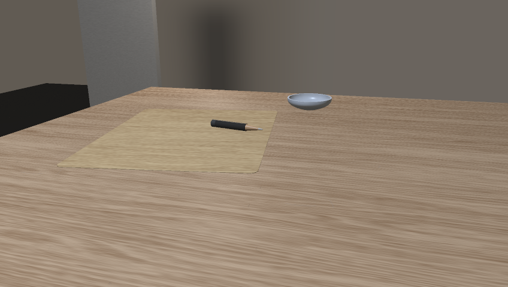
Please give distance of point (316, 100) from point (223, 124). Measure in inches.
10 inches
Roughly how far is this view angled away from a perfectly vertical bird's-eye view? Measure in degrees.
73 degrees
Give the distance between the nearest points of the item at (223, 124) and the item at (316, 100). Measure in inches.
6 inches
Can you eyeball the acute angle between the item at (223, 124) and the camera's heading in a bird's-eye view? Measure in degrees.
61 degrees
